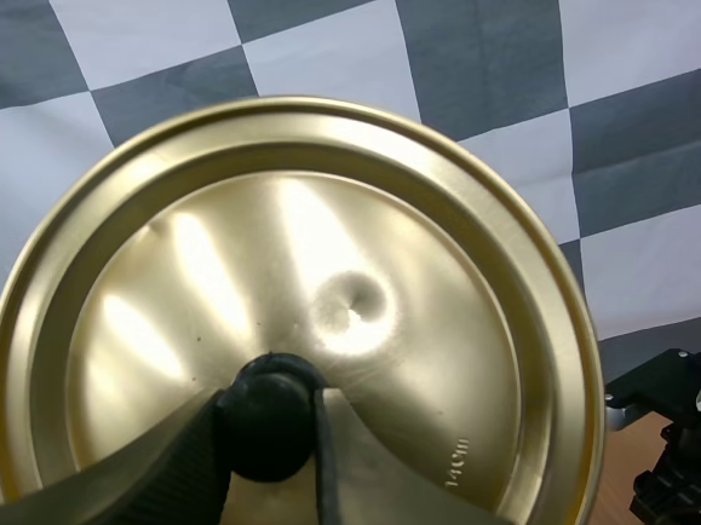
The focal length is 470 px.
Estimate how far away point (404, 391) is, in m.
0.148
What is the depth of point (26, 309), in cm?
15.0
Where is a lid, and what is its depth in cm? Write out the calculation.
Position in the image: (328, 232)
Endpoints: (10, 280), (597, 357)
Size in the image = sqrt((597 - 10)**2 + (357 - 280)**2) = 592 px
True size ~ 18.1 cm
Depth = focal length * true size / size in the image = 470 * 18.1 / 592 = 14.4 cm
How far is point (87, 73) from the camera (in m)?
0.452
